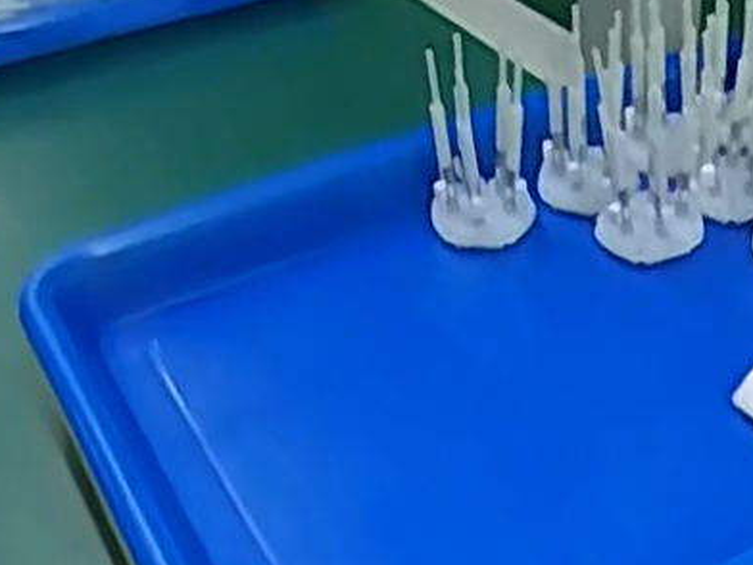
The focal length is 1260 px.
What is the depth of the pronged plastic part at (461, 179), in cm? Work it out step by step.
Edge pixels: (460, 34), (466, 251)
True span ≈ 7.9 cm
Span in pixels = √((466 − 460)² + (251 − 34)²) = 217 px
Depth = focal length × true span ÷ span in pixels = 1260 × 7.9 ÷ 217 = 45.9 cm
